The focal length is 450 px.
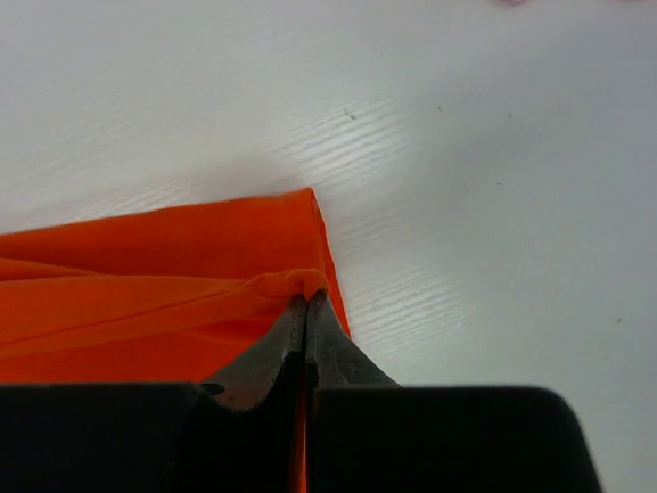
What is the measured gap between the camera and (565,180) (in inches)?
10.40

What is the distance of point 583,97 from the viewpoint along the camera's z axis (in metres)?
0.259

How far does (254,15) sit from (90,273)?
0.512 ft

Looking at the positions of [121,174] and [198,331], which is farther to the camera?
[121,174]

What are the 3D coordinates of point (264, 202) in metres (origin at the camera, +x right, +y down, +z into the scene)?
(-0.034, -0.024, 0.240)

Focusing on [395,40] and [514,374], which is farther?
[514,374]

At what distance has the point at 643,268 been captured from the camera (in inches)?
10.92

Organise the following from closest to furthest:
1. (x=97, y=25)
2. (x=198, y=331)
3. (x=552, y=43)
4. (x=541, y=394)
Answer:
(x=541, y=394), (x=198, y=331), (x=97, y=25), (x=552, y=43)

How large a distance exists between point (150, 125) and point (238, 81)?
52 mm

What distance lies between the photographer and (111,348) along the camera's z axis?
0.667 ft

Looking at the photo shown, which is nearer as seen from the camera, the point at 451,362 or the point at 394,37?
the point at 394,37

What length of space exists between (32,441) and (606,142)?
307 mm

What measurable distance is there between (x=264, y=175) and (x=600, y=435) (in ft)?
0.884

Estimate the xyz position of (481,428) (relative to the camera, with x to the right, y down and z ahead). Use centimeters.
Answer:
(1.1, 1.3, 3.2)

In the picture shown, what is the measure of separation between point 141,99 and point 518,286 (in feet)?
0.777

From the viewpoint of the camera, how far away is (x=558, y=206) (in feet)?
0.872

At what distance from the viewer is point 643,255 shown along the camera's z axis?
0.276m

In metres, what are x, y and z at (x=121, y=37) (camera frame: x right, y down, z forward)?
(-0.106, -0.107, 0.227)

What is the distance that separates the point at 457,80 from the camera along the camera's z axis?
0.249 m

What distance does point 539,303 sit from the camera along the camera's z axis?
27.2 centimetres

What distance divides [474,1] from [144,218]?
21.4 cm

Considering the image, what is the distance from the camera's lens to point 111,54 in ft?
0.747

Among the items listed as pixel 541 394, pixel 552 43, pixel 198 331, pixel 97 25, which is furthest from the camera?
pixel 552 43
